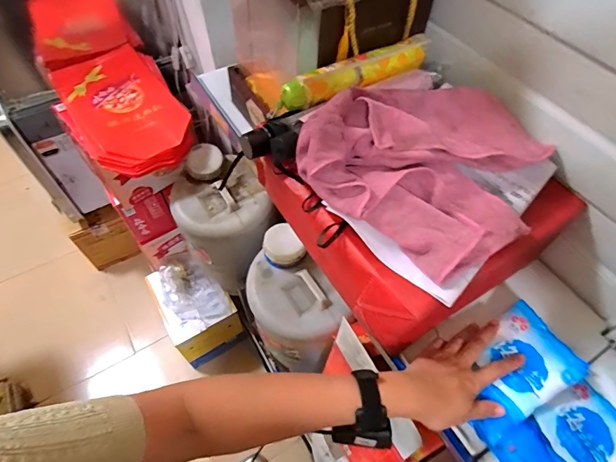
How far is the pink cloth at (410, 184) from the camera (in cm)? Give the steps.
Edge pixels: (337, 93), (526, 234)
Actual span ~ 29.5 cm
Span in the image = sqrt((526 - 337)**2 + (234 - 93)**2) = 236 px
Focal length ~ 400 px
Depth = focal length * actual span / span in the image = 400 * 29.5 / 236 = 50.0 cm
